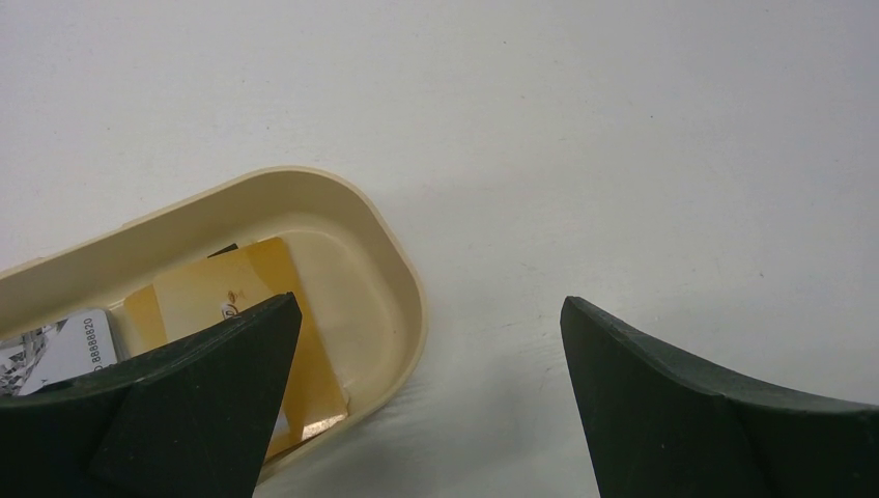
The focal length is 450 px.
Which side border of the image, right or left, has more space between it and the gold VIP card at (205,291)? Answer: Right
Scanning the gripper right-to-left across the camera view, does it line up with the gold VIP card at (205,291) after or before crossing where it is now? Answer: After
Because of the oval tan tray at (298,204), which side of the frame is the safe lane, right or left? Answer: Right
